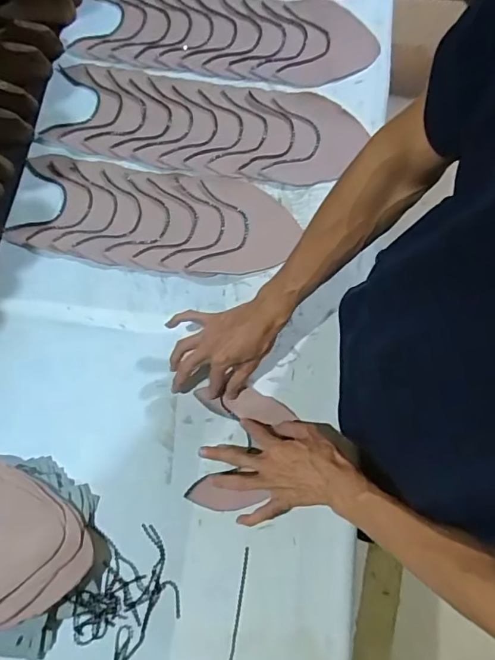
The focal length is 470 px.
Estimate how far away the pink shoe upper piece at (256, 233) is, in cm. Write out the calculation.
Endpoints: (190, 269), (302, 230)
Real size ≈ 18.2 cm
Size in the image = sqrt((302 - 190)^2 + (269 - 230)^2) = 119 px
Distance = focal length * real size / size in the image = 470 * 18.2 / 119 = 71.9 cm
